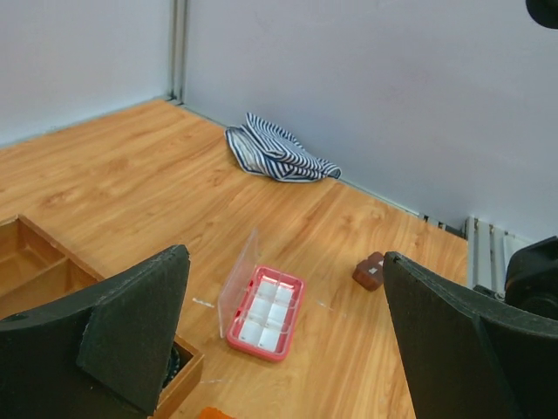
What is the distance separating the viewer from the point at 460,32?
0.546 m

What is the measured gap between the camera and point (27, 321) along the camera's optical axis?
66 mm

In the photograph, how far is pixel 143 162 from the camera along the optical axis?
1.856 feet

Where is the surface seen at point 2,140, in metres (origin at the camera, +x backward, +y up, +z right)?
(-0.532, 0.115, -0.446)

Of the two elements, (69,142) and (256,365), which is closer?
(256,365)

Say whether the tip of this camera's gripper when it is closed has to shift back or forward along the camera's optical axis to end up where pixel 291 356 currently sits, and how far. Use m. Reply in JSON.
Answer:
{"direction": "forward", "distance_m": 0.211}

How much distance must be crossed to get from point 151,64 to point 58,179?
379mm

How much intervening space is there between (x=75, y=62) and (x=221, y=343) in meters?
0.550

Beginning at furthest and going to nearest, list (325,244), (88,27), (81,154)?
(88,27) → (81,154) → (325,244)

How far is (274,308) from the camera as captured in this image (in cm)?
39.5

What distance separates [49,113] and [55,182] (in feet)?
0.600

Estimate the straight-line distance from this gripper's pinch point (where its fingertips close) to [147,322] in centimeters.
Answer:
6.2

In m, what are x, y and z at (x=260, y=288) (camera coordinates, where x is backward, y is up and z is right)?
(-0.413, -0.092, -0.029)

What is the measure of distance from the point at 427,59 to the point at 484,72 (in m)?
0.093

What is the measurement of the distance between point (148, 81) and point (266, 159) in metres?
0.371

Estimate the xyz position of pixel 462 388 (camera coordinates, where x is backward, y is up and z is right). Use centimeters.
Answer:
(-7.9, -4.1, 4.2)

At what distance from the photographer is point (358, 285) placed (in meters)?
0.463

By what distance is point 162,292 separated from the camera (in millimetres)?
119

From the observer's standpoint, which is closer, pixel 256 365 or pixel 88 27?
pixel 256 365

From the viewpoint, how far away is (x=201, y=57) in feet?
2.535

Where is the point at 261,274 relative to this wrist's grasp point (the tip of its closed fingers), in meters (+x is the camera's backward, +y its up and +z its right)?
(-0.273, -0.058, -0.028)

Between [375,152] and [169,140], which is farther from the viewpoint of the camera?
[375,152]

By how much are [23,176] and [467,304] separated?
0.575 metres

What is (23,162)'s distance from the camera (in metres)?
0.499

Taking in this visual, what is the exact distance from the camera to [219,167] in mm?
608

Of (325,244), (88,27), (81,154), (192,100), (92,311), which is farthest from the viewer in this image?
(192,100)

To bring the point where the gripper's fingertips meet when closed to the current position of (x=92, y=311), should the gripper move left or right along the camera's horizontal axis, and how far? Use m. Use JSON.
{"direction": "left", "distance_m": 0.044}
